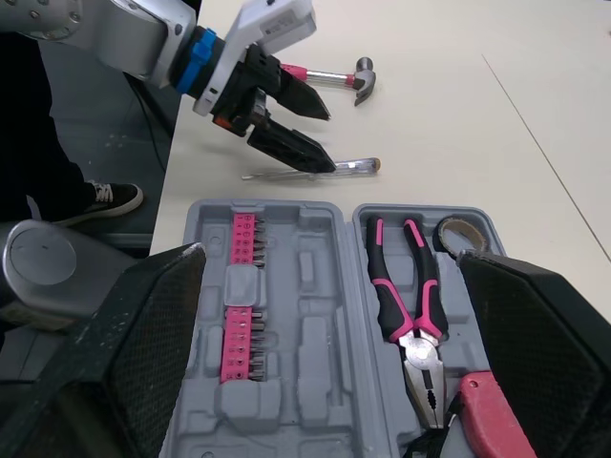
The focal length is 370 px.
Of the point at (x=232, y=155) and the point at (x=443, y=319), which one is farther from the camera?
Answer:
The point at (x=232, y=155)
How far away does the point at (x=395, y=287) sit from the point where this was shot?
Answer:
~266 millimeters
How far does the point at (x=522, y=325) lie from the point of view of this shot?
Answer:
~74 millimeters
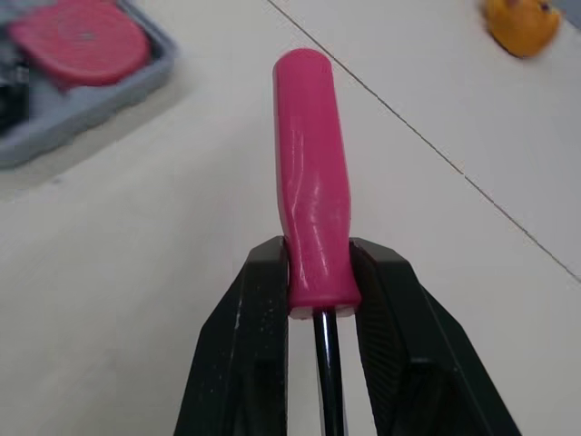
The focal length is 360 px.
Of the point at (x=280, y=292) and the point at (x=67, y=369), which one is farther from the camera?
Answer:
The point at (x=67, y=369)
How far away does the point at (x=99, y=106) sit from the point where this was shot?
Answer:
~179 millimeters
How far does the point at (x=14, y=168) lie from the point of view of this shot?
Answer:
~165 millimeters
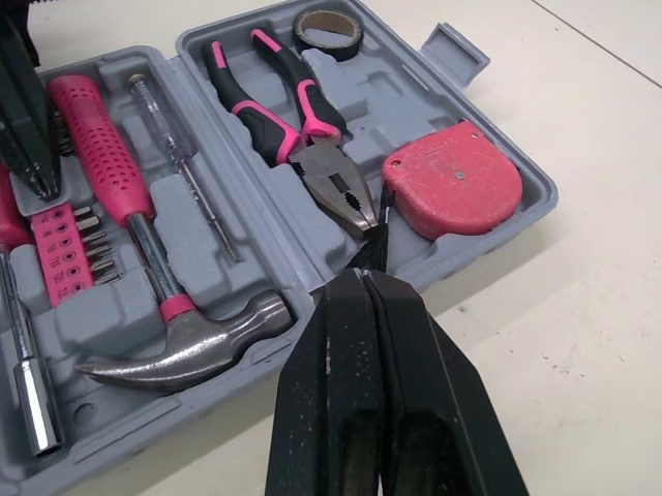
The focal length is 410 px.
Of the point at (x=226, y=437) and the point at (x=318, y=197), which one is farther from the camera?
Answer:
The point at (x=318, y=197)
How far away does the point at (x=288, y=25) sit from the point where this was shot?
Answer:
~247 millimeters
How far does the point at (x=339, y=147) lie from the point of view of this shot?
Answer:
~201 millimeters
